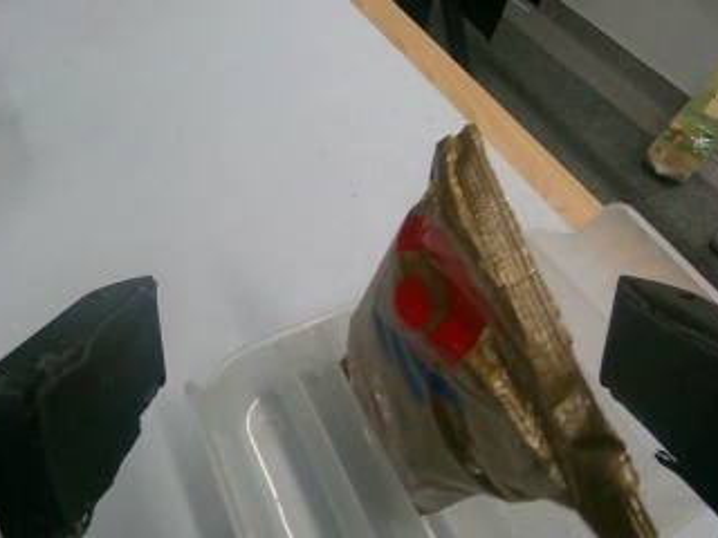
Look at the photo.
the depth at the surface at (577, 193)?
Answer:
41.8 centimeters.
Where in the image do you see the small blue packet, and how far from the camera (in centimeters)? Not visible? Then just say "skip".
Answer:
skip
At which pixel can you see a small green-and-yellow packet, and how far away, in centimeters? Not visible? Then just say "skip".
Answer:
(707, 117), 132.1 centimeters
